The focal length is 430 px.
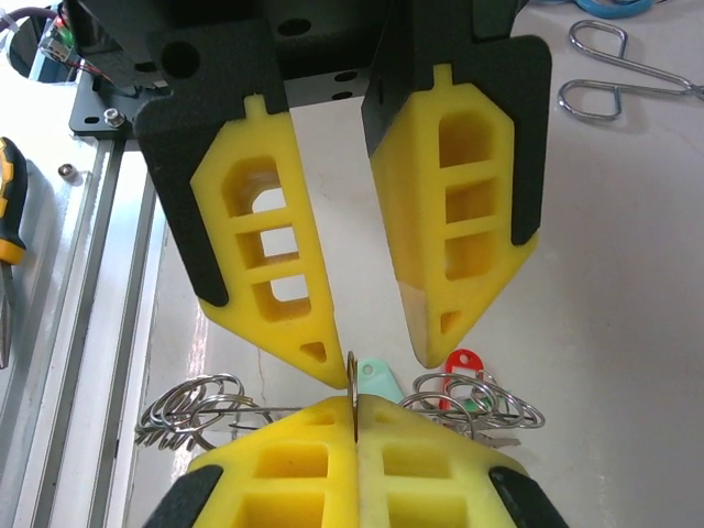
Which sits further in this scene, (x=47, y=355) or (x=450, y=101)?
(x=47, y=355)

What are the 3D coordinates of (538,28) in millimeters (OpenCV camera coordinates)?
(156, -195, 355)

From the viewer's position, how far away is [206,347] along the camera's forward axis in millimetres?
259

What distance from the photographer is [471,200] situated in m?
0.092

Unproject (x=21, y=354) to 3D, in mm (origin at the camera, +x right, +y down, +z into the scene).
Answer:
(-198, 55, 258)

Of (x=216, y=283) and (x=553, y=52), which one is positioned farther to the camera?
(x=553, y=52)

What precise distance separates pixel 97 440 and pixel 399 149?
0.809 feet

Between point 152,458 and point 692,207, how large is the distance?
1.242 feet

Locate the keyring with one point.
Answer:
(193,409)

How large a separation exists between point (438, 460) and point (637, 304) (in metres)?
0.259

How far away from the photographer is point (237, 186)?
8.4cm

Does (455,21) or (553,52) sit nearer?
(455,21)

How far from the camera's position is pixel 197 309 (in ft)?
0.880

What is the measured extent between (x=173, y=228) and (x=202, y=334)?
19.8 cm

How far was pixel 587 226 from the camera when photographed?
0.289 metres

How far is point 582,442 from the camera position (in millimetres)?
240

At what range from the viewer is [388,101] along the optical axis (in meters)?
0.097

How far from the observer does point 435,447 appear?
0.231ft
